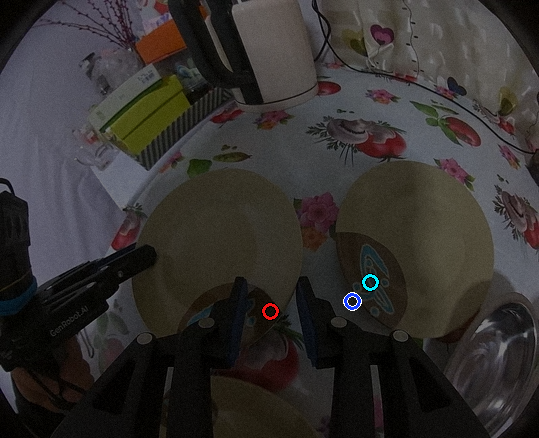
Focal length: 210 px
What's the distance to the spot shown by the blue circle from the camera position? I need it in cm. 13.7 centimeters.
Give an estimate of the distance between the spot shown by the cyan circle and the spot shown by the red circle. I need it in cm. 7.0 centimeters.
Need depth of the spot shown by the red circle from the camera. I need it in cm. 11.6 centimeters.
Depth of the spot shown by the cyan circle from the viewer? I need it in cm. 12.6 centimeters.
